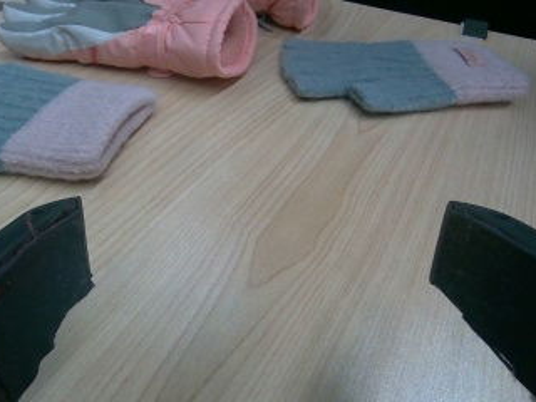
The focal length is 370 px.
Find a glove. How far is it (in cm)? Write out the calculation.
Position in the image: (404, 76)
Opposite edges: (282, 74), (526, 77)
Size in pixels = √((526 − 282)² + (77 − 74)²) = 244 px
Physical size ≈ 16.5 cm
Distance from the camera = focal length × physical size / size in pixels = 370 × 16.5 / 244 = 25.0 cm
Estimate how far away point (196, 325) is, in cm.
13.0
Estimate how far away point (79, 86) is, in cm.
22.3
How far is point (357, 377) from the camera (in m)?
0.118
